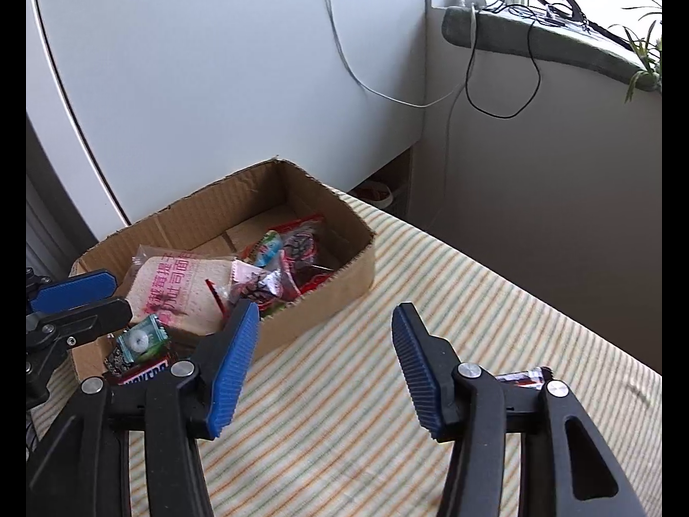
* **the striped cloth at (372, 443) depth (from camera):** 194 millimetres
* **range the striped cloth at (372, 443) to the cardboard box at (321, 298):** 112 millimetres
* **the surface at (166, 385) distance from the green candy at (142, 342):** 182 millimetres
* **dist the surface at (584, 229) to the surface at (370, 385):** 560 millimetres
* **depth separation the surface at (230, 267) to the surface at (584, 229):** 248 millimetres
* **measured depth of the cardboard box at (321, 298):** 224 millimetres
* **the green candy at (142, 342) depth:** 203 millimetres
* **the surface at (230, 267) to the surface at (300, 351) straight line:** 90 millimetres
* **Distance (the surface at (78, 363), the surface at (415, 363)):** 239 millimetres
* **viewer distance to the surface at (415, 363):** 90 millimetres
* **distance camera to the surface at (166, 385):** 64 millimetres
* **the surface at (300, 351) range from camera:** 246 millimetres
